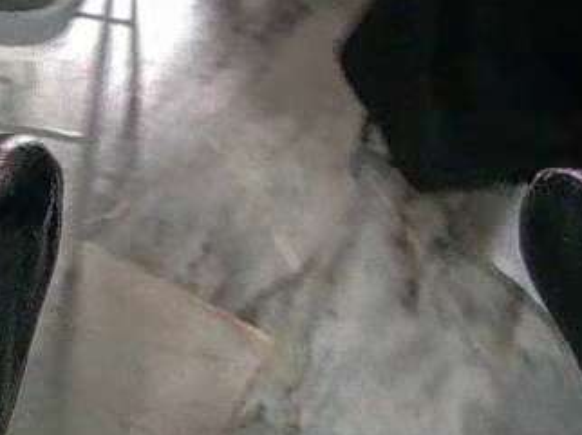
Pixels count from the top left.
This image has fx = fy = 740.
Prompt: From the camera's point of view, which is nearer: the point at <557, 199> or the point at <503, 305>?
Response: The point at <557, 199>.

Prompt: Check which of the point at <183, 190> and the point at <225, 322> is farther from the camera.
Response: The point at <183, 190>.

Prompt: Let me check the distance from the point at <503, 305> to the point at <225, 322>.
Response: 0.43 m.

Prompt: I'd like the distance from the camera to the point at <239, 307>.
Response: 1.04 m.

Prompt: Is the point at <141, 203> more distant from the camera than 0.7 m?
Response: Yes.

Prompt: What's the range from the camera to the point at <534, 432>?
Response: 1.00 m.

